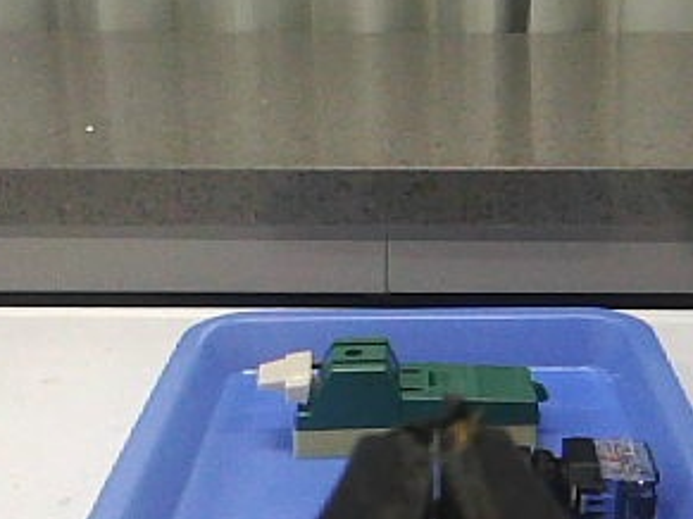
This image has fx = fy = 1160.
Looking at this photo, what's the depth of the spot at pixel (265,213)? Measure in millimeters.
approximately 754 millimeters
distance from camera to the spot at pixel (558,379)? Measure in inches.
approximately 25.4 inches
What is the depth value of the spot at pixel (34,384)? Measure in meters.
approximately 0.670 meters
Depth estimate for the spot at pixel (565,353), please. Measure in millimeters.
approximately 658 millimeters
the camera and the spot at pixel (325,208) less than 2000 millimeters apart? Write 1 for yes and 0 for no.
1
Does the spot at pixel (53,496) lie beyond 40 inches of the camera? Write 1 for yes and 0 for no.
0
